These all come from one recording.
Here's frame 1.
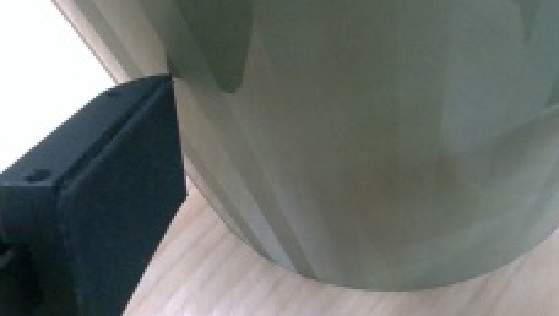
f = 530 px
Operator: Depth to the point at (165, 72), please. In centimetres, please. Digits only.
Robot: 9.8
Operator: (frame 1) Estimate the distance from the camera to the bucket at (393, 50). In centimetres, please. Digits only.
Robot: 8.7
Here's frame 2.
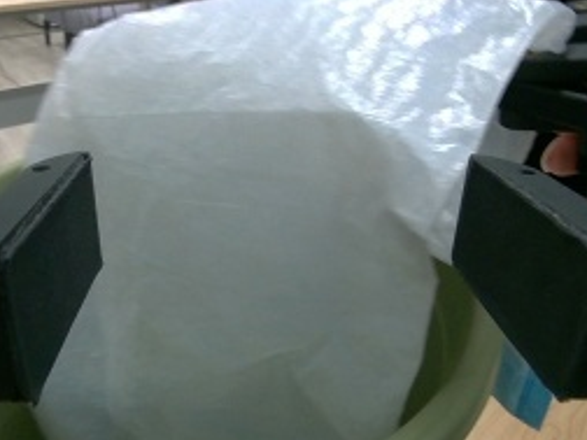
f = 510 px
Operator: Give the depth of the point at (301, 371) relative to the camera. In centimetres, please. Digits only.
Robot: 15.6
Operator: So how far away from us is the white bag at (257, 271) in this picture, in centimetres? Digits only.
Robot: 15.2
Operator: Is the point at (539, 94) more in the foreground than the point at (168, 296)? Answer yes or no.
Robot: Yes.
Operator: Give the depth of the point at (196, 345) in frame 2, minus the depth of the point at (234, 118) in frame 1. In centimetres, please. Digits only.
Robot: 6.0
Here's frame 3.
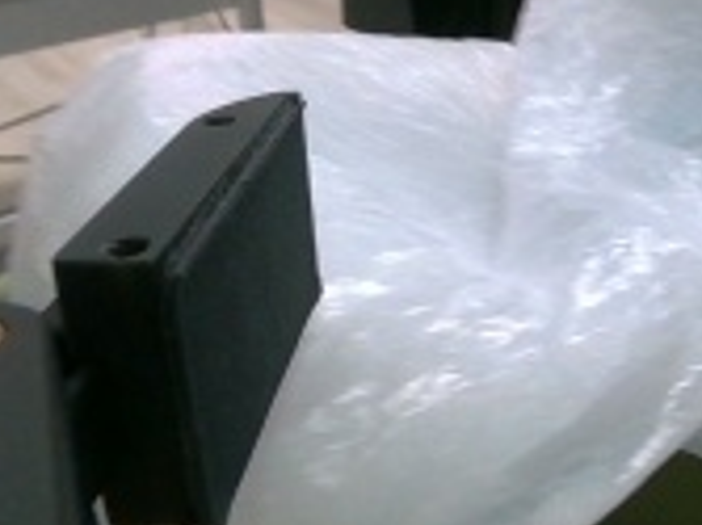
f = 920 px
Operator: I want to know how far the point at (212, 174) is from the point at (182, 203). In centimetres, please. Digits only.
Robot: 0.6
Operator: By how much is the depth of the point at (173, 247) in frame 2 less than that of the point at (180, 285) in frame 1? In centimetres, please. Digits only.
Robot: 2.8
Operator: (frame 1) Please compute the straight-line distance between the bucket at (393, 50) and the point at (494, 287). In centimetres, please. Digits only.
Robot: 10.9
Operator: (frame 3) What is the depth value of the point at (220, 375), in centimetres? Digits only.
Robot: 8.4
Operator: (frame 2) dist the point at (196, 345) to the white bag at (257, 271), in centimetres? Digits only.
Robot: 3.5
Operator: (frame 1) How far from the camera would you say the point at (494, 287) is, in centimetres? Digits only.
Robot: 16.4
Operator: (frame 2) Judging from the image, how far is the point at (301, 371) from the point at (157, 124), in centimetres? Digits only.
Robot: 8.8
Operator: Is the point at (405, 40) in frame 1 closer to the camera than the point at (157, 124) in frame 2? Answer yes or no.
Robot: Yes.
